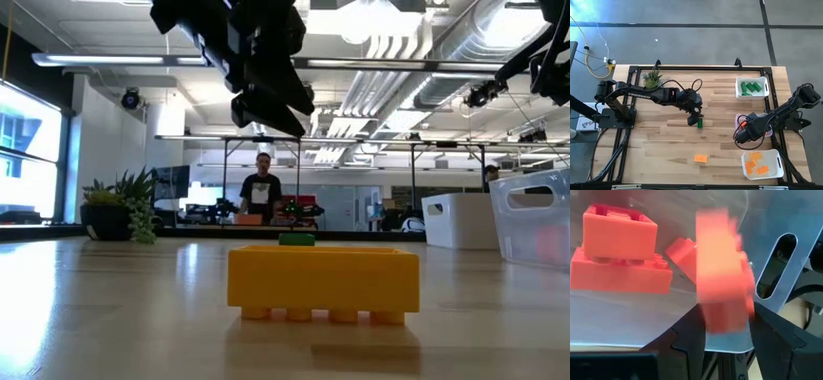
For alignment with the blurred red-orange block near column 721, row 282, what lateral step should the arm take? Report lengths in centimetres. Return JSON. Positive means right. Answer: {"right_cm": -0.5}
